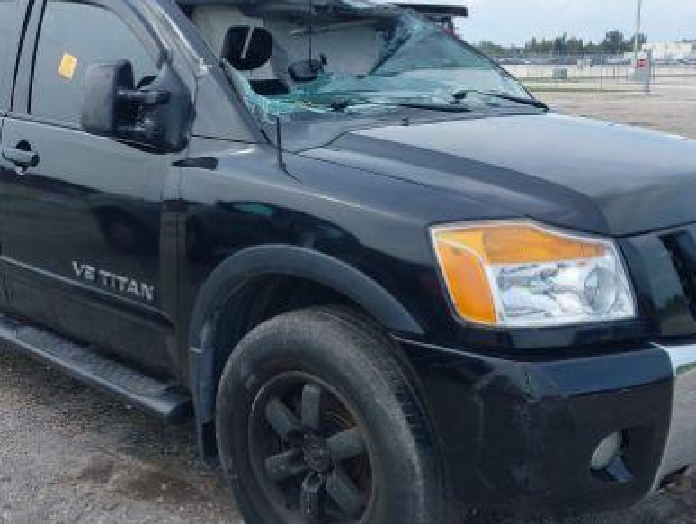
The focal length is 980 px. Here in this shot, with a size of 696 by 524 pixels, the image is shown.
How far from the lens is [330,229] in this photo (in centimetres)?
261

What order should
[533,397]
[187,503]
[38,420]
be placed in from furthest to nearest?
1. [38,420]
2. [187,503]
3. [533,397]

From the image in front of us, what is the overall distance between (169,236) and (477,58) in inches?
73.1

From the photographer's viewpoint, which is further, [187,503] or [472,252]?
[187,503]

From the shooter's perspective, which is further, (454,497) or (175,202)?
(175,202)

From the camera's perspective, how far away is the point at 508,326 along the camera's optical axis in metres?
2.37

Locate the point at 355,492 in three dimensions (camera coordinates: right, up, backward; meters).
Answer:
(0.02, -0.63, -2.70)

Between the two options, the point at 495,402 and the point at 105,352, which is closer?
the point at 495,402

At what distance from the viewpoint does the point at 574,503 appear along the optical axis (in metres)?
2.47

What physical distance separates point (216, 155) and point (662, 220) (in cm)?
129

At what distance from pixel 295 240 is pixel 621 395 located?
930 millimetres

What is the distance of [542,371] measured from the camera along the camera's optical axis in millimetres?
2335

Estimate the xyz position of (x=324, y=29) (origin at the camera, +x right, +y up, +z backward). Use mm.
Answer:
(-92, 901, -3794)

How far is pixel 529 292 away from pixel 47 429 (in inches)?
92.5

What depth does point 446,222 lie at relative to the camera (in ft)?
8.05

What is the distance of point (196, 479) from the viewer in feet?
11.6

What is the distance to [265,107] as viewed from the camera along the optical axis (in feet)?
10.2

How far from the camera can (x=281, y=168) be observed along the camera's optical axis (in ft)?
9.21

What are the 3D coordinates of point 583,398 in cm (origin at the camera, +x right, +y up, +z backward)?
(55, -32, -233)

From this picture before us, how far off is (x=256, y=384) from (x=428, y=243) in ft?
2.34

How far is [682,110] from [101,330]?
22172 mm

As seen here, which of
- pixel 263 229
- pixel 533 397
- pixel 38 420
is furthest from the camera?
pixel 38 420

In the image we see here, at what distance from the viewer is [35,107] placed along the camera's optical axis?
3638 millimetres
